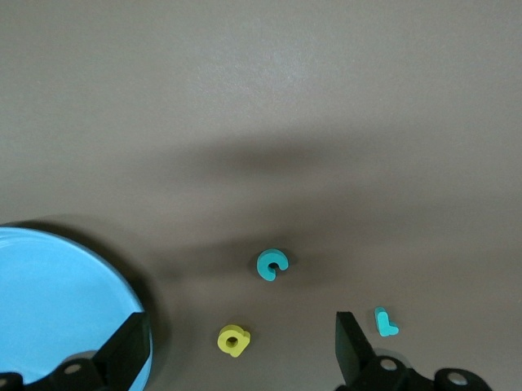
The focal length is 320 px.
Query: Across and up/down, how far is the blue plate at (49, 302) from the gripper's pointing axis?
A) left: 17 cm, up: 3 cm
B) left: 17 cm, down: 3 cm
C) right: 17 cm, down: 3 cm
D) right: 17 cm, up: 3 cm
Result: B) left: 17 cm, down: 3 cm
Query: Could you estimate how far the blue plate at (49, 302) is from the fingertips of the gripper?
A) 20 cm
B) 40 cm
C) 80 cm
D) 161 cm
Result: A) 20 cm
